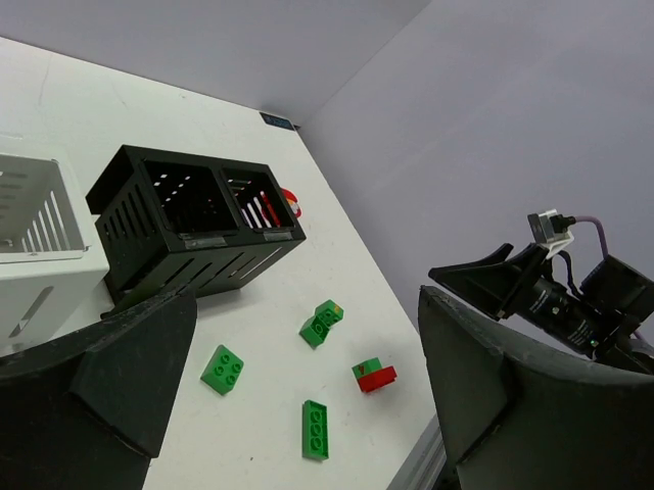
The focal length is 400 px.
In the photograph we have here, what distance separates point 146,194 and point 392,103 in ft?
2.249

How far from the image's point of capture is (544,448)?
0.066 m

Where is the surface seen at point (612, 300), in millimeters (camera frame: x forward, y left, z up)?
(448, -331, -58)

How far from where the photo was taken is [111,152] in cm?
49.5

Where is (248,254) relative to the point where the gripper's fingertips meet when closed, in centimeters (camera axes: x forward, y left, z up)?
(26.2, 6.7, 1.1)

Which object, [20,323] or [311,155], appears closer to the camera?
[20,323]

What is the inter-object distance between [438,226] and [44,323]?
727mm

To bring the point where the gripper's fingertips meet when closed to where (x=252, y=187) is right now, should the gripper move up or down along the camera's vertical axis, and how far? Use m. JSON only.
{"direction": "up", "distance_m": 0.091}

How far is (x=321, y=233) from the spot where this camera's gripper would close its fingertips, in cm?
62.0

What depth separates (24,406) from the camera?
64 millimetres

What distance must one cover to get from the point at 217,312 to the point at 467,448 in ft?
1.371

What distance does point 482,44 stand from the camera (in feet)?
2.539

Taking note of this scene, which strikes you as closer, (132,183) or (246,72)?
(132,183)

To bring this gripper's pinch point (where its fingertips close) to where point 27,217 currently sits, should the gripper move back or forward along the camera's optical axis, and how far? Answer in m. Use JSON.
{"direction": "forward", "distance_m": 0.161}

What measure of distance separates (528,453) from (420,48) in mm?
910

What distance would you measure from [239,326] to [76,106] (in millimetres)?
340

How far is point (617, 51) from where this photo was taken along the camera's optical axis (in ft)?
2.179

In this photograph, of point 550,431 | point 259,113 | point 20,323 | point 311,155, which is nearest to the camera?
point 550,431

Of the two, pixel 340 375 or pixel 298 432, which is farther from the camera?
pixel 340 375

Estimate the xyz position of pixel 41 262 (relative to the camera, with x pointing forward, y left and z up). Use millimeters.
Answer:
(237, 166, -8)

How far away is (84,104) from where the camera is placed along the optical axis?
0.503 m

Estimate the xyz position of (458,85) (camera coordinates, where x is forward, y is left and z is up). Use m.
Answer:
(0.805, -0.281, 0.331)

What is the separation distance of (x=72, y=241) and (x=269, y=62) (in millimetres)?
582

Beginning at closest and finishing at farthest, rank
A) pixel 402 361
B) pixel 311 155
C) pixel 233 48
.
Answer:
pixel 233 48, pixel 402 361, pixel 311 155

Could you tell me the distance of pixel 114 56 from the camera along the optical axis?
56.3 centimetres

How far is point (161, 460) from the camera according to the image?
1.152 ft

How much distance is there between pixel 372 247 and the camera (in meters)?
0.935
